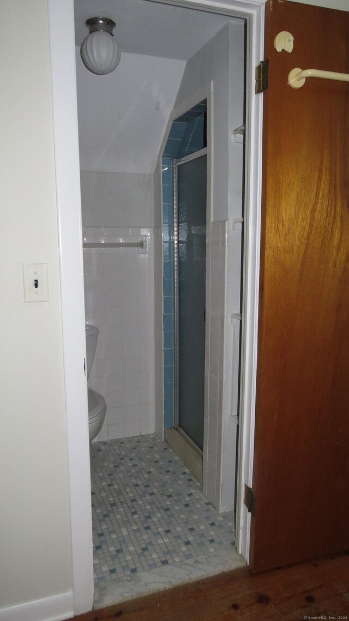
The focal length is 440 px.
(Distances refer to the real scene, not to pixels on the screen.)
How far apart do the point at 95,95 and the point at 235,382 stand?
5.33 ft

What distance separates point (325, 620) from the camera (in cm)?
151

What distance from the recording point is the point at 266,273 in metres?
1.52

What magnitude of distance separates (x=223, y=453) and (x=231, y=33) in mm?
1863

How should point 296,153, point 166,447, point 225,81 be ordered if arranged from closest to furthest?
1. point 296,153
2. point 225,81
3. point 166,447

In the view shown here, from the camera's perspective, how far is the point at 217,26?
74.9 inches

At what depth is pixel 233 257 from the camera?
6.42ft

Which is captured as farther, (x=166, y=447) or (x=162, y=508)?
(x=166, y=447)

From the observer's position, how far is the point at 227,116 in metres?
1.85

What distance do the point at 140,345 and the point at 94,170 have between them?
113 centimetres

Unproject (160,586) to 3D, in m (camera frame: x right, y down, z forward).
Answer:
(-0.05, 1.06, 1.66)

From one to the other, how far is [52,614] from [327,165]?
183 centimetres

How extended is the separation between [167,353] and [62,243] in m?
1.53

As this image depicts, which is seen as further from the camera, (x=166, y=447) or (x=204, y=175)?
(x=166, y=447)

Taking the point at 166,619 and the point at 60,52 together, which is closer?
the point at 60,52

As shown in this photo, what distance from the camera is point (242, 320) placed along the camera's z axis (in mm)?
1712

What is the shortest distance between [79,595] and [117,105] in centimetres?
224

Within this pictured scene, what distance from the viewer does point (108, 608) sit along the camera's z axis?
1562mm

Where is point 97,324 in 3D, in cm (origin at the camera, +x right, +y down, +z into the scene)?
(-49, 9, 276)

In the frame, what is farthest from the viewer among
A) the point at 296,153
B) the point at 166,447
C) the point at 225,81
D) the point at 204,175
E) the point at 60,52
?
the point at 166,447

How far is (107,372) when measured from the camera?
2812mm

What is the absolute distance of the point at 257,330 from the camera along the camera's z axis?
5.23ft

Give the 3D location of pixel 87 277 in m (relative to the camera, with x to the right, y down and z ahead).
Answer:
(-0.54, -0.20, 2.68)
